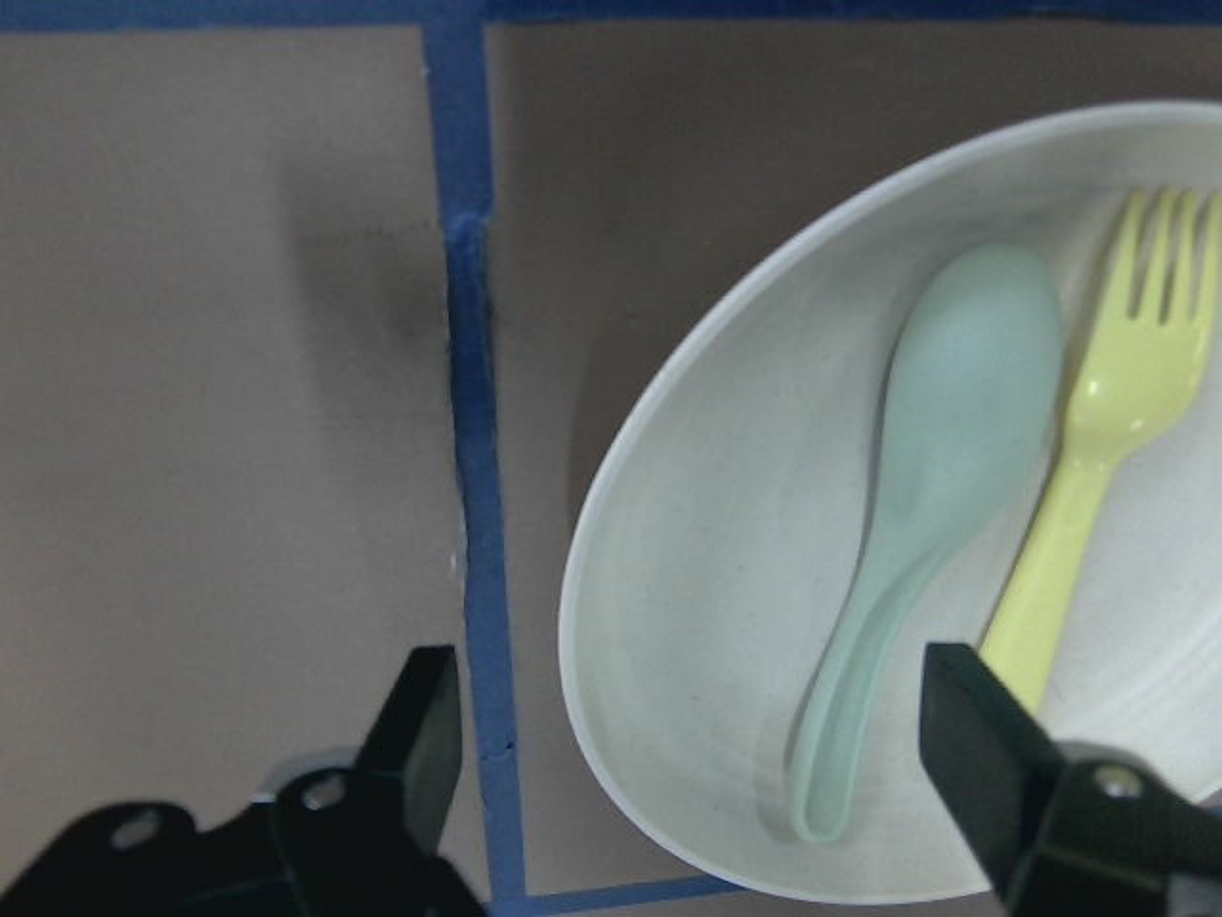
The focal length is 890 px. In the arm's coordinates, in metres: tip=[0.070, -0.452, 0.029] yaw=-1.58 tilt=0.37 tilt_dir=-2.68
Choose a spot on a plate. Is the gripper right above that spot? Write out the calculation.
Plate: pixel (715, 549)
Where the gripper would land: (647, 533)
Gap right in the picture ≈ 0.016 m
Gap up in the picture ≈ -0.008 m
Picture right, in the arm's axes = (cos(yaw), sin(yaw)) = (cos(-1.58), sin(-1.58)) = (-0.009, -1.000)
Picture up, in the arm's axes = (-sin(yaw), cos(yaw)) = (1.000, -0.009)
Move = gap right * picture right + gap up * picture up = 0.016 * (-0.009, -1.000) + (-0.008) * (1.000, -0.009) = (-0.008, -0.016) m
New position = tip + move = (0.070, -0.452) + (-0.008, -0.016) = (0.062, -0.468) m
Distance to move = sqrt((-0.008)^2 + (-0.016)^2) = 0.018 m
Lined up (within 0.02 m)? 0.018 < 0.02, so yes
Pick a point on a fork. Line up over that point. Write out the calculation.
Fork: pixel (1142, 363)
Where the gripper would land: (647, 533)
Gap right in the picture ≈ 0.097 m
Gap up in the picture ≈ 0.039 m
Picture right, in the arm's axes = (cos(yaw), sin(yaw)) = (cos(-1.58), sin(-1.58)) = (-0.009, -1.000)
Picture up, in the arm's axes = (-sin(yaw), cos(yaw)) = (1.000, -0.009)
Move = gap right * picture right + gap up * picture up = 0.097 * (-0.009, -1.000) + 0.039 * (1.000, -0.009) = (0.038, -0.097) m
New position = tip + move = (0.070, -0.452) + (0.038, -0.097) = (0.108, -0.549) m
Distance to move = sqrt(0.038^2 + (-0.097)^2) = 0.104 m
Already lined up (within 0.02 m)? 0.104 >= 0.02, so no
